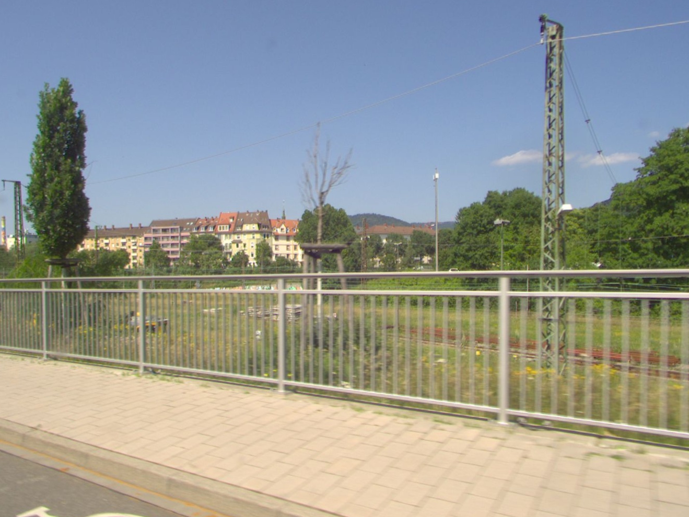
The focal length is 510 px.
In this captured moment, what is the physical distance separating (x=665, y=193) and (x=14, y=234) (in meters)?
76.2

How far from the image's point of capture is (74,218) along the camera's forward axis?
11147 millimetres

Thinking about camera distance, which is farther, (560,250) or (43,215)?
(560,250)

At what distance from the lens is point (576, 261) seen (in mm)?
79747

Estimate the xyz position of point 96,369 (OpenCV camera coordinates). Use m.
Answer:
(-3.61, 1.55, 7.20)

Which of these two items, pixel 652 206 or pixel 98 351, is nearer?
pixel 98 351

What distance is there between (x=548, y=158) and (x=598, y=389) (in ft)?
67.4

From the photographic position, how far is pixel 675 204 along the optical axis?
70.1m

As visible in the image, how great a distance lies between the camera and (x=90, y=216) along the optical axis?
1153 cm

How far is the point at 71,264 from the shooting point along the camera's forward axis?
11410 mm

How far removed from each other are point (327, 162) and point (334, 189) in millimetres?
553

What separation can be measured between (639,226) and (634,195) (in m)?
4.76

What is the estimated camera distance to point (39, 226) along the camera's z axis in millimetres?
10920

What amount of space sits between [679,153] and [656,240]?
12.0m

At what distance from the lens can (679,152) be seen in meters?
72.2

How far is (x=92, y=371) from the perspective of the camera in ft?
23.4

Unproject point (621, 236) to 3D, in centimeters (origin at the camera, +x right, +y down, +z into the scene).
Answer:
(3897, -294, 7487)

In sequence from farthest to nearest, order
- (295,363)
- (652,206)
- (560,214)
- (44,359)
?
1. (652,206)
2. (560,214)
3. (44,359)
4. (295,363)

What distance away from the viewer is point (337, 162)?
7.81m

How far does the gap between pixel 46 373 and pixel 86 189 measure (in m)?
6.05

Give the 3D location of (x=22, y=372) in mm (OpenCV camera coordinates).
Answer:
(-4646, 1573, 7096)

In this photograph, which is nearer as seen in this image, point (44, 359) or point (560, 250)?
point (44, 359)

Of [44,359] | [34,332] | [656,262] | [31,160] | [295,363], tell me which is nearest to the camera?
[295,363]
